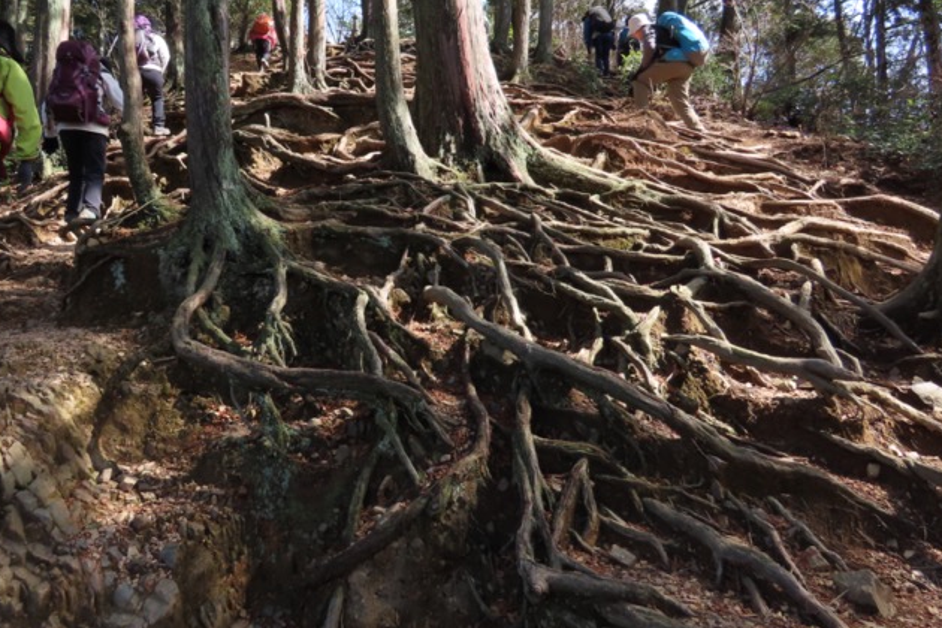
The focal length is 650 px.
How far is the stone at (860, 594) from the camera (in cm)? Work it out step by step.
Edge pixels: (835, 572), (894, 615)
Actual size ≈ 28.3 cm
Apparent size = sqrt((894 - 835)^2 + (615 - 572)^2) = 73 px
Depth = focal length * actual size / apparent size = 650 * 28.3 / 73 = 252.0 cm
